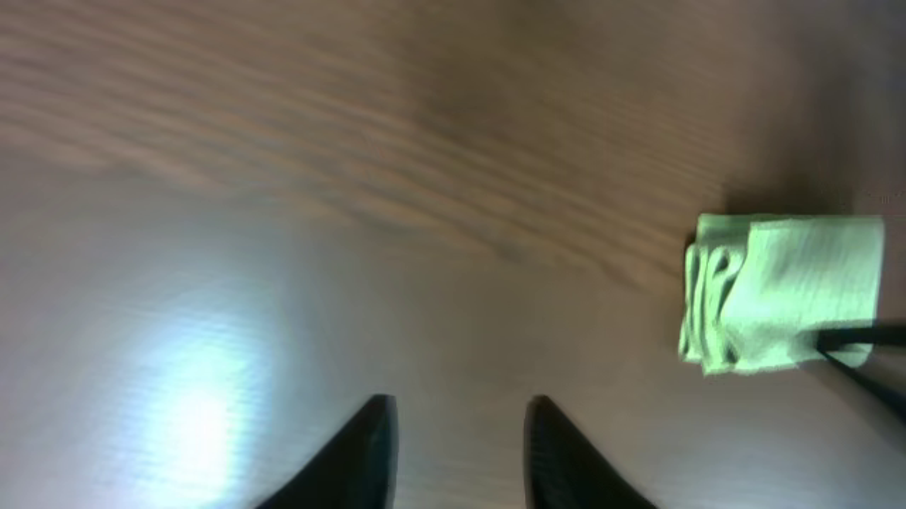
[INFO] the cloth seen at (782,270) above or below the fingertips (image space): above
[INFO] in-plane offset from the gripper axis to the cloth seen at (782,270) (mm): 229 to the right, 79 down
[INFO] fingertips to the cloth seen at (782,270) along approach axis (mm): 213
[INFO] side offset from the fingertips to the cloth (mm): 229 to the right
